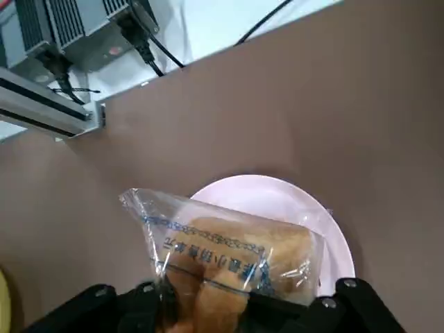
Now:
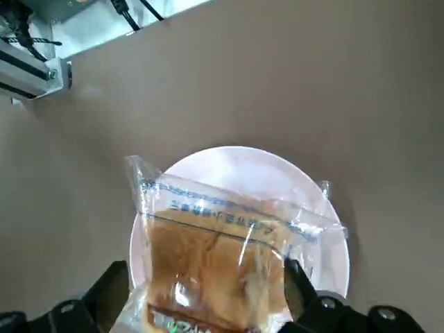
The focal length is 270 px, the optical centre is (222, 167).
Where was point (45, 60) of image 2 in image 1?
[83, 103]
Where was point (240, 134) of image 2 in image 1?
[253, 164]
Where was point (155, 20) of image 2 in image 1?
[177, 67]
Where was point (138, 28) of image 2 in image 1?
[162, 74]
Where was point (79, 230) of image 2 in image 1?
[113, 251]
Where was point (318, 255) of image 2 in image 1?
[326, 269]
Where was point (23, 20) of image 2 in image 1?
[65, 71]
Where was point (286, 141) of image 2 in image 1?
[294, 168]
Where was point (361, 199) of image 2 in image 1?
[363, 218]
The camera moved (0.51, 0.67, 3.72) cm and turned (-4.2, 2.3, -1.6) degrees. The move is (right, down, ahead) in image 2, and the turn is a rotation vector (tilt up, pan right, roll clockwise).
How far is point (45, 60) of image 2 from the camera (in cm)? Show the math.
Same point in image 1: (83, 103)
Lens distortion: small
Corrected for the turn = (83, 103) rotated by (4.2, -2.3, 1.6) degrees = (68, 76)
Parallax in x = 68 - 45 = 23 px
Pixels from centre = 68 - 222 = -154 px
Depth = (focal length * move right - pixels from centre * move ahead) / parallax = (270 * 0.51 - (-154) * 3.72) / 23 = (137.7 - (-572.88)) / 23 = 710.58 / 23 = 30.9 cm
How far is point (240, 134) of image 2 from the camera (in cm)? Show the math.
Same point in image 1: (253, 164)
Lens distortion: small
Corrected for the turn = (253, 164) rotated by (4.2, -2.3, 1.6) degrees = (242, 145)
Parallax in y = 145 - 134 = 11 px
Pixels from centre = 145 - 167 = -22 px
Depth = (focal length * move down - pixels from centre * move ahead) / parallax = (270 * 0.67 - (-22) * 3.72) / 11 = (180.9 - (-81.84)) / 11 = 262.74 / 11 = 23.9 cm
